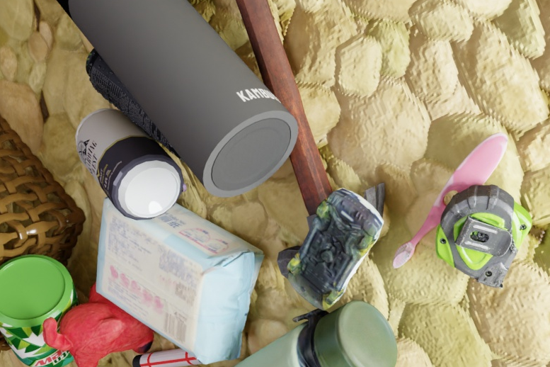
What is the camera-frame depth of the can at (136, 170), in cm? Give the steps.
Edges: (81, 120), (169, 208)
Physical size across the view ~ 11.4 cm
Size in the image = sqrt((169 - 81)**2 + (208 - 120)**2) = 124 px
Focal length ~ 650 px
Distance = focal length * physical size / size in the image = 650 * 11.4 / 124 = 59.8 cm
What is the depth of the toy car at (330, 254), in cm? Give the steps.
Edges: (384, 184), (296, 292)
Physical size across the view ~ 10.6 cm
Size in the image = sqrt((384 - 296)**2 + (292 - 184)**2) = 139 px
Distance = focal length * physical size / size in the image = 650 * 10.6 / 139 = 49.6 cm
